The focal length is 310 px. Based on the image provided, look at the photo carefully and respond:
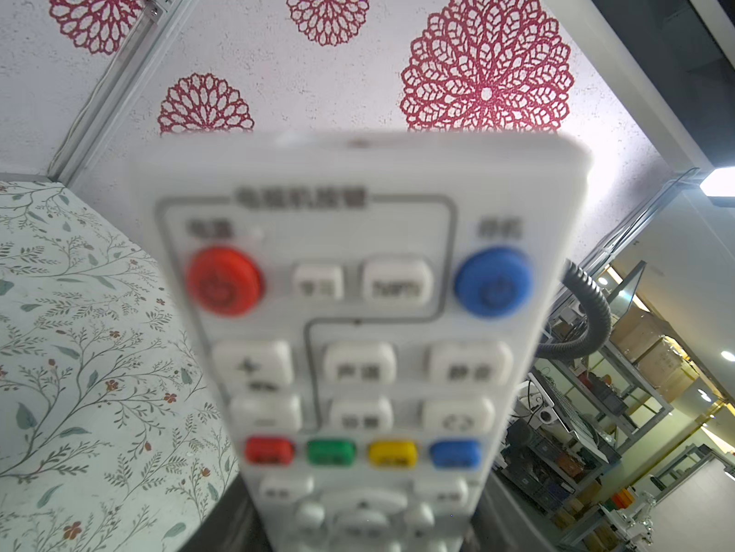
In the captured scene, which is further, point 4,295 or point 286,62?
point 286,62

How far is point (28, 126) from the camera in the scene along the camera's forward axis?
1.837 ft

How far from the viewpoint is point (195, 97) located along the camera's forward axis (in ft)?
2.180

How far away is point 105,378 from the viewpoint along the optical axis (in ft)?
1.364

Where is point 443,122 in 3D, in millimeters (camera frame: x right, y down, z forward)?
(168, -321, 684)

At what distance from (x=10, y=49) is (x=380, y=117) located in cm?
61.2

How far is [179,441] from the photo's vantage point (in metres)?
0.425

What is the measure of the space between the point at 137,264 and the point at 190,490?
0.439 m

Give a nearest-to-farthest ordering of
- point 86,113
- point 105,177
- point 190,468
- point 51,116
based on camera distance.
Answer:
point 190,468 < point 51,116 < point 86,113 < point 105,177

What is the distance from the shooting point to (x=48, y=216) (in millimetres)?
551

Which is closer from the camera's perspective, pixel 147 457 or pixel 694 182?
pixel 147 457

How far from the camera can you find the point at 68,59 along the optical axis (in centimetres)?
54.2

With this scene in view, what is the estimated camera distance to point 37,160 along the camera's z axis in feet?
2.029

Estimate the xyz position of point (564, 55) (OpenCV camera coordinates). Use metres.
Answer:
(0.417, -0.435, 0.647)

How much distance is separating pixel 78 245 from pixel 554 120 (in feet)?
3.214

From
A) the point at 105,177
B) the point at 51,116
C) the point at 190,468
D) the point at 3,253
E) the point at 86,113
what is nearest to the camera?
the point at 190,468

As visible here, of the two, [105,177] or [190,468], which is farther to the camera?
[105,177]

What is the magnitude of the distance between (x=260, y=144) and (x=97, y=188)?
89.8cm

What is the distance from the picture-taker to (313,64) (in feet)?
2.147

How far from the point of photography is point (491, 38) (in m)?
0.641

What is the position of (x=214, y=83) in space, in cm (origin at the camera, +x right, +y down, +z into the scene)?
(-32.8, -38.9, 65.9)

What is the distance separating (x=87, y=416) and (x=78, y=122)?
589mm

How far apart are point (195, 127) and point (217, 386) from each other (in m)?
0.787
